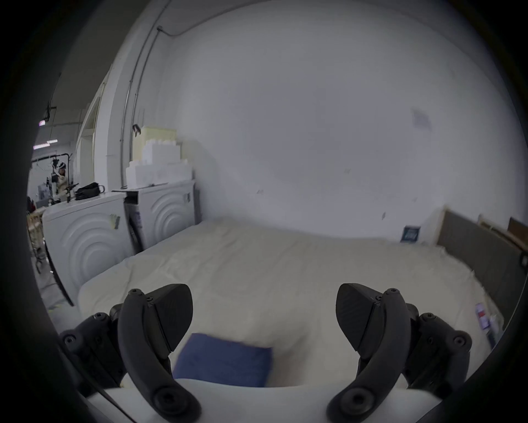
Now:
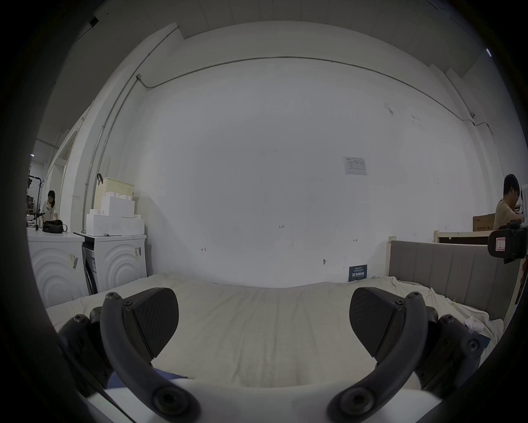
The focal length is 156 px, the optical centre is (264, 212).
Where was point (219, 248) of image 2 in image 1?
[278, 191]
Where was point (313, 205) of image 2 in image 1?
[380, 154]
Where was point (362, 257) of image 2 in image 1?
[418, 218]
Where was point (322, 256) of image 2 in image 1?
[382, 209]
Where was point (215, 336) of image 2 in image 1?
[288, 289]
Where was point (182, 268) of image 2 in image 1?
[234, 211]
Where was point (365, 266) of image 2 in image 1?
[418, 229]
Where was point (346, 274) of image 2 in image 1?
[400, 233]
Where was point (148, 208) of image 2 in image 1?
[195, 152]
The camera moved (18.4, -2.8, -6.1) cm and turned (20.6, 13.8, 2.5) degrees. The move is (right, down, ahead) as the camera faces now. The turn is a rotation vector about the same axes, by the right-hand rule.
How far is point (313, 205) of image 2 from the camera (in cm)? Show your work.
Same point in image 1: (380, 154)
Lens distortion: too large to triangulate
Depth: about 118.0 cm
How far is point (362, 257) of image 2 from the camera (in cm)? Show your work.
Same point in image 1: (418, 218)
Lens distortion: too large to triangulate
Depth: about 109.9 cm
